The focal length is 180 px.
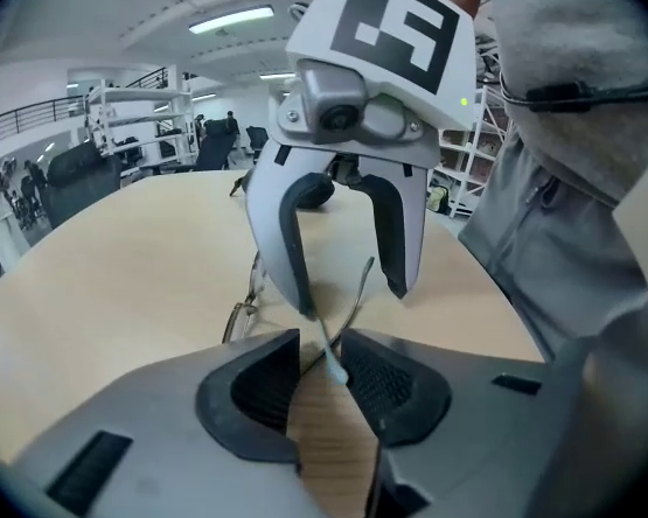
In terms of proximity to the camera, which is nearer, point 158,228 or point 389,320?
point 389,320

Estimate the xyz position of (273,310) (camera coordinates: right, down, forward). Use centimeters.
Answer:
(-4.3, 4.5, 14.6)

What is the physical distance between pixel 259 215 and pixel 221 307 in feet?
0.306

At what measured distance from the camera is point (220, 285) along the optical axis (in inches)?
6.23

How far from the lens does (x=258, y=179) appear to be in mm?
96

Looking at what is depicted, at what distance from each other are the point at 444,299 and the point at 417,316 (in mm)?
44

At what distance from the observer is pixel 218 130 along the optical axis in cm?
108.2

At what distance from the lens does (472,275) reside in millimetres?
189

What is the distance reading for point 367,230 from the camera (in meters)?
0.252

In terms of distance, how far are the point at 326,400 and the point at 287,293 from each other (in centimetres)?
7.8

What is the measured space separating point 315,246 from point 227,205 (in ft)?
0.669

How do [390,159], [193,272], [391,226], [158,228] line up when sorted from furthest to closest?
[158,228], [193,272], [391,226], [390,159]

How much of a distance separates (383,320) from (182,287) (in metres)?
0.193

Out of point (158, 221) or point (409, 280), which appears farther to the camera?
point (158, 221)

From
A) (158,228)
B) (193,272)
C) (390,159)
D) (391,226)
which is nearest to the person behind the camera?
(390,159)

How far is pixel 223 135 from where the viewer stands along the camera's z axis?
1.098 m

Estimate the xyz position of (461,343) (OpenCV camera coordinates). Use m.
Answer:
(0.119, 0.076, 0.125)

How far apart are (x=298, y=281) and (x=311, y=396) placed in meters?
0.078

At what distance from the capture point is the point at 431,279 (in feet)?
0.602

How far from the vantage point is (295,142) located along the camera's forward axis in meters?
0.088

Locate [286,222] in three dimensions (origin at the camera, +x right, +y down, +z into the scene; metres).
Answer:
(-0.023, -0.023, 0.107)

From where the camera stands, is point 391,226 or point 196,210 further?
point 196,210

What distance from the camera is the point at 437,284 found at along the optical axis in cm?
17.8
